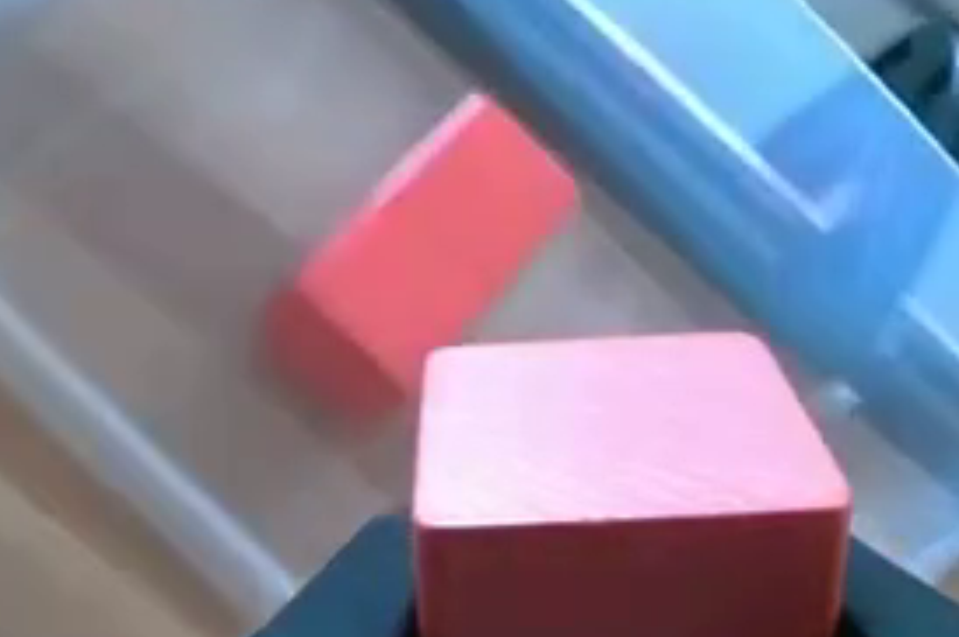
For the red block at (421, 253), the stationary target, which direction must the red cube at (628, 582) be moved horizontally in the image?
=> Left
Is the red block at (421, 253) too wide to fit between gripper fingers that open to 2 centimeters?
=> Yes
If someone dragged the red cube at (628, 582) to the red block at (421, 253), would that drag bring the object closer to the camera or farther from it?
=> Farther
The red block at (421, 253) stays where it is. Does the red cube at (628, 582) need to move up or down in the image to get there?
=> Up
